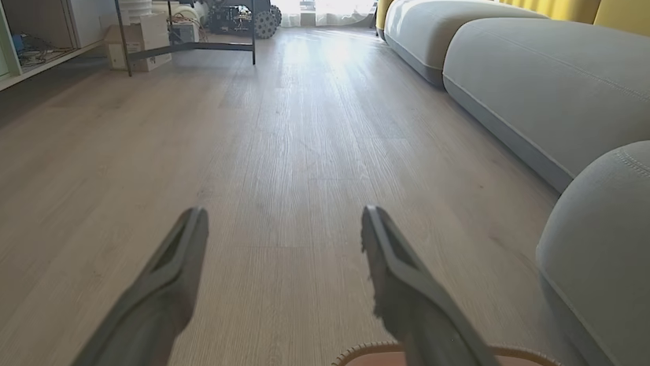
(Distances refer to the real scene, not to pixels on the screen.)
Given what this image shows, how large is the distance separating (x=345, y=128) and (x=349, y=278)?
81.4 centimetres

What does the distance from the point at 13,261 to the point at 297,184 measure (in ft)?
2.314

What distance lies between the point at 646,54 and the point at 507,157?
0.447 m

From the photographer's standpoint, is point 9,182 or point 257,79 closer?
point 9,182

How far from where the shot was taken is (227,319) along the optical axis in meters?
0.686

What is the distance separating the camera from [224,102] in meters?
1.737

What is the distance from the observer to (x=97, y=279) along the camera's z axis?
75.4 centimetres

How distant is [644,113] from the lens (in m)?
0.791

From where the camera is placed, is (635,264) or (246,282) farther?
(246,282)

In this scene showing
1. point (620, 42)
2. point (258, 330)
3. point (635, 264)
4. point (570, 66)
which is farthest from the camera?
point (620, 42)

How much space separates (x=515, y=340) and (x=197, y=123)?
4.209 ft

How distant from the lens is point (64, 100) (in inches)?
67.85

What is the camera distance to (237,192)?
1066mm

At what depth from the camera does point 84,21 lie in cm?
185.5

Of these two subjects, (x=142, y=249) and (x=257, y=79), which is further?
(x=257, y=79)

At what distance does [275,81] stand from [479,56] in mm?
1046

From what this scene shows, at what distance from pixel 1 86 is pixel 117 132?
0.490m

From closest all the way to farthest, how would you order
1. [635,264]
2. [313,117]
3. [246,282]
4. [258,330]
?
[635,264]
[258,330]
[246,282]
[313,117]

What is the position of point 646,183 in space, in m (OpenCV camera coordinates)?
(0.407, 0.001, 0.505)

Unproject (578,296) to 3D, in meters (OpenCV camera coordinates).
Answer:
(0.368, 0.165, 0.582)

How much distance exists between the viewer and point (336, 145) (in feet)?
4.474

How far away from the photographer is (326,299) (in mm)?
742

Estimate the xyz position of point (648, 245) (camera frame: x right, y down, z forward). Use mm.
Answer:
(389, 76, 480)
